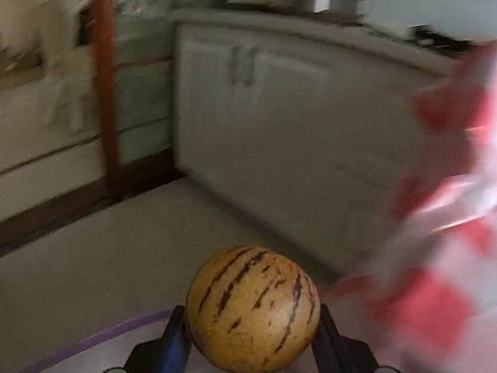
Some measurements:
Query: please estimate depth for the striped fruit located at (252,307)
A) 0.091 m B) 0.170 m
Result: A
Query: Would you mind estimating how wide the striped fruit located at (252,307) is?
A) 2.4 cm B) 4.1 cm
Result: B
